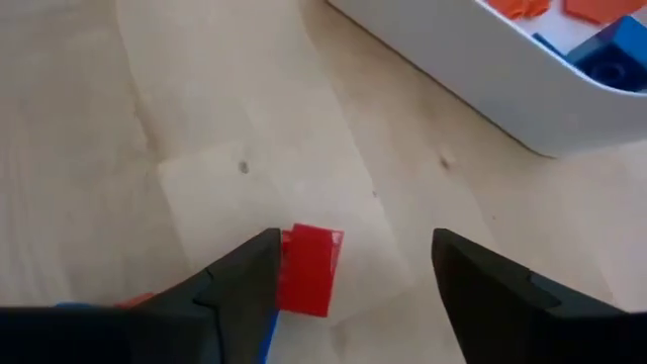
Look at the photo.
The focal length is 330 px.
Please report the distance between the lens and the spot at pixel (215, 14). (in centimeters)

17 centimeters

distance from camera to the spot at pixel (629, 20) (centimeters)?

16 centimeters

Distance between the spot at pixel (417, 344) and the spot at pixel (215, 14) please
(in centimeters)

19 centimeters

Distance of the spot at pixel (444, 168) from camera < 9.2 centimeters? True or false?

false

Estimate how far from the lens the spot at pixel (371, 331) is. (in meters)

0.15 meters

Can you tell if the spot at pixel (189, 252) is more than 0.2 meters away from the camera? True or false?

false

